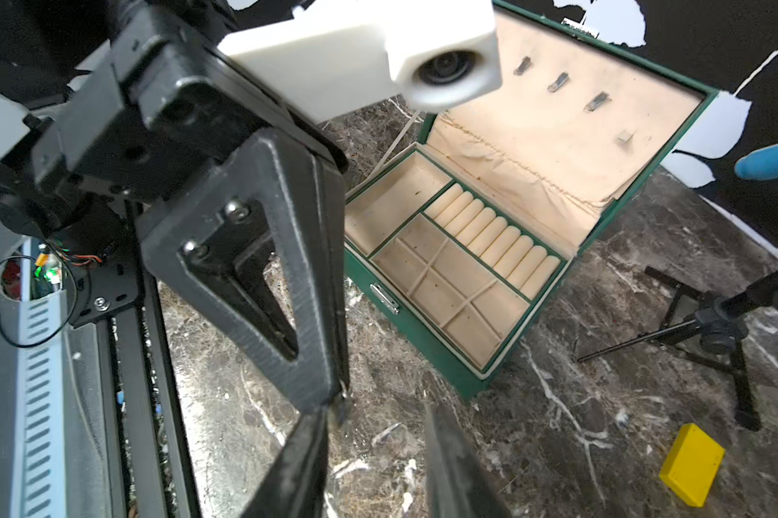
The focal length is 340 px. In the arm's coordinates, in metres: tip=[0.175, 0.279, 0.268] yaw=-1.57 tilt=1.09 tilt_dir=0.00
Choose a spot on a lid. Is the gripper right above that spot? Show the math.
Lid: pixel (554, 139)
Where the gripper would land: (368, 468)
Gap right in the image: about 0.179 m
Gap up in the image: about 0.249 m
Image right, in the arm's axes = (cos(yaw), sin(yaw)) = (cos(-1.57), sin(-1.57)) = (0.001, -1.000)
Image up, in the arm's axes = (-sin(yaw), cos(yaw)) = (1.000, 0.001)
Move = gap right * image right + gap up * image up = 0.179 * (0.001, -1.000) + 0.249 * (1.000, 0.001) = (0.249, -0.179) m
New position = tip + move = (0.175, 0.279) + (0.249, -0.179) = (0.424, 0.100) m
Length of the move = sqrt(0.249^2 + (-0.179)^2) = 0.307 m
Lined up (within 0.02 m)? 0.307 >= 0.02, so no
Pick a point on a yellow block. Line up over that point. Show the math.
Yellow block: pixel (695, 456)
Where the gripper would land: (368, 468)
Gap right in the image: about 0.297 m
Gap up in the image: about 0.011 m
Image right, in the arm's axes = (cos(yaw), sin(yaw)) = (cos(-1.57), sin(-1.57)) = (0.001, -1.000)
Image up, in the arm's axes = (-sin(yaw), cos(yaw)) = (1.000, 0.001)
Move = gap right * image right + gap up * image up = 0.297 * (0.001, -1.000) + 0.011 * (1.000, 0.001) = (0.011, -0.297) m
New position = tip + move = (0.175, 0.279) + (0.011, -0.297) = (0.186, -0.018) m
Length of the move = sqrt(0.011^2 + (-0.297)^2) = 0.297 m
Lined up before moving (within 0.02 m)? 0.297 >= 0.02, so no
